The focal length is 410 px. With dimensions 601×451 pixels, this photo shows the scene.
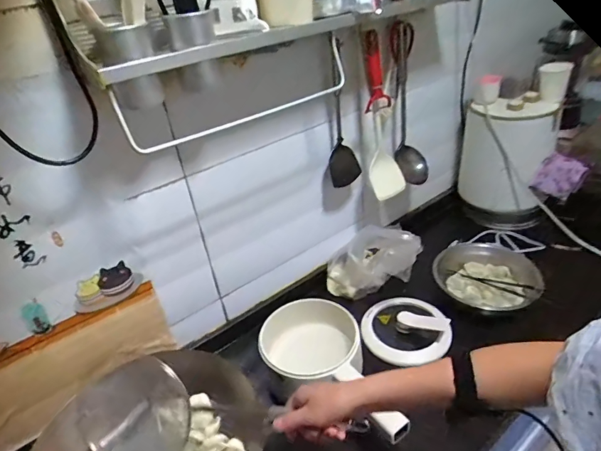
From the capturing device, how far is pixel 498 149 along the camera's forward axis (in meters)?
1.226

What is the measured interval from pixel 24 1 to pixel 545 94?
1.213m

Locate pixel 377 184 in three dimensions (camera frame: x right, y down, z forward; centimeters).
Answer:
(19.2, -10.2, 103.5)

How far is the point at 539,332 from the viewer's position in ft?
3.977

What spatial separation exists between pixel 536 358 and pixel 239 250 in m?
0.711

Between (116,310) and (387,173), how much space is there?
0.676 metres

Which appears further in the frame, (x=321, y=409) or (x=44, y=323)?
(x=44, y=323)

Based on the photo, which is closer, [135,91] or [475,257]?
[135,91]

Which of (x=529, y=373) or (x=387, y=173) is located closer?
(x=529, y=373)

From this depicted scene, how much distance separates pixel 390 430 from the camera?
0.658 meters

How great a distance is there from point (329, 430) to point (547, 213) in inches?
39.82

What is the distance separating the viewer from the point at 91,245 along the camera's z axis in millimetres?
716

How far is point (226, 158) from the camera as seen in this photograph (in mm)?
818

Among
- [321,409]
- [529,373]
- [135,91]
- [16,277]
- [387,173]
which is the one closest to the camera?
[529,373]

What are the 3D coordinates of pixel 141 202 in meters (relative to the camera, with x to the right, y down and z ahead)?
(-0.287, -0.042, 0.747)

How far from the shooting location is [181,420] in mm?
699

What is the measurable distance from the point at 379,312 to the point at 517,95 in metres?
0.743

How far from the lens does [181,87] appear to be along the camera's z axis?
65.0 centimetres

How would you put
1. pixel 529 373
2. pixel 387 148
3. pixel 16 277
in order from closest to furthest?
pixel 529 373 < pixel 16 277 < pixel 387 148

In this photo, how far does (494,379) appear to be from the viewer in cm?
45.9

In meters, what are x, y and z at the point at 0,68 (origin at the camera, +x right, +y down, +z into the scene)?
(-0.397, -0.207, 0.548)

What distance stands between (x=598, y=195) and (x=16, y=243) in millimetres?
1441

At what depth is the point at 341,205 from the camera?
1.107 metres
